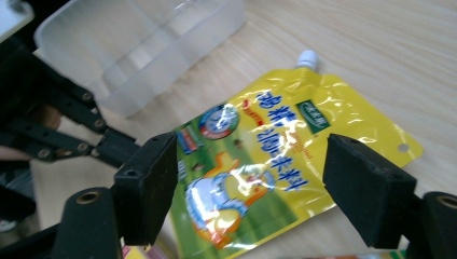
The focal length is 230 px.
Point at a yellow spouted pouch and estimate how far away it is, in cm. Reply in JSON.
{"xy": [251, 191], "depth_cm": 19.1}
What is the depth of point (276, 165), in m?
0.198
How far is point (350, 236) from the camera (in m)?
0.174
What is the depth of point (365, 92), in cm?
22.1
